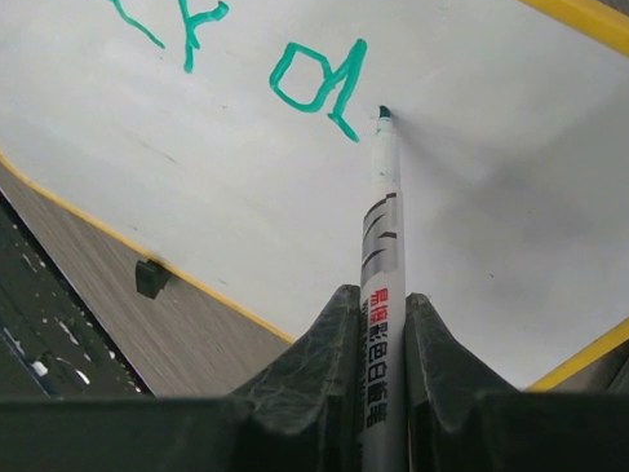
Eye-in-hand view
distance camera the surface at (296, 414) 71 mm.
distance camera the surface at (544, 210) 162 mm.
distance camera the surface at (472, 224) 185 mm.
distance camera the surface at (200, 407) 36 mm.
distance camera the surface at (510, 181) 161 mm.
distance camera the surface at (324, 146) 199 mm.
Estimate the distance between the camera and the surface at (475, 45). 135 mm.
